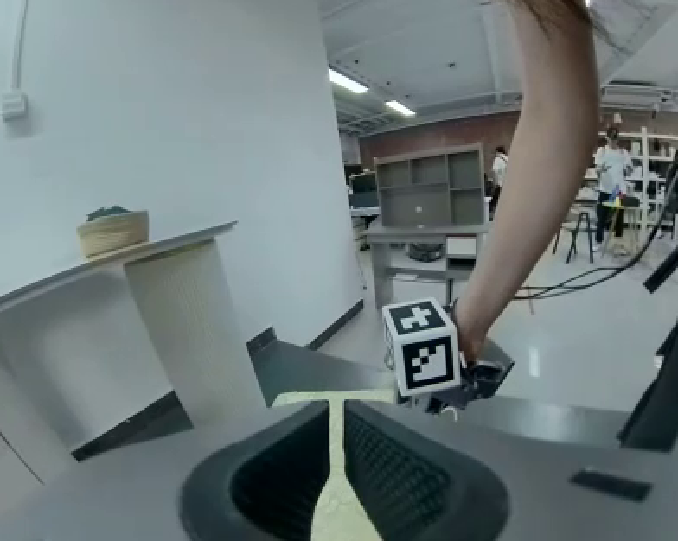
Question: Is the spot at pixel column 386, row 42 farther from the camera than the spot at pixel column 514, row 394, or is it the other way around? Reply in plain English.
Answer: Of the spot at pixel column 386, row 42 and the spot at pixel column 514, row 394, the one farther from the camera is the spot at pixel column 386, row 42.

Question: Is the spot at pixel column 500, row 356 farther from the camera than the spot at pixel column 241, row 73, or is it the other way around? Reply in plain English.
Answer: Of the spot at pixel column 500, row 356 and the spot at pixel column 241, row 73, the one farther from the camera is the spot at pixel column 241, row 73.

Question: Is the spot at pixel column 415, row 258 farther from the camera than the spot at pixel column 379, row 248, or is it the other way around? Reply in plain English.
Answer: Of the spot at pixel column 415, row 258 and the spot at pixel column 379, row 248, the one farther from the camera is the spot at pixel column 415, row 258.

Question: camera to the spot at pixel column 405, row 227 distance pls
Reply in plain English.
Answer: From the viewpoint of this photo, the spot at pixel column 405, row 227 is 2.18 metres away.

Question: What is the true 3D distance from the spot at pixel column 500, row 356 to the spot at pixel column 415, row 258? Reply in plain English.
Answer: distance from the spot at pixel column 500, row 356 to the spot at pixel column 415, row 258 is roughly 3.36 metres

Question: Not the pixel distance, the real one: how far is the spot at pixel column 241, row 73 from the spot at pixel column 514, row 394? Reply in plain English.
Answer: The Euclidean distance from the spot at pixel column 241, row 73 to the spot at pixel column 514, row 394 measures 2.28 metres.

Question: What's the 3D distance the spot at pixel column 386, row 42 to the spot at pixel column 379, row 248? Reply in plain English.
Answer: The distance of the spot at pixel column 386, row 42 from the spot at pixel column 379, row 248 is about 2.56 metres.

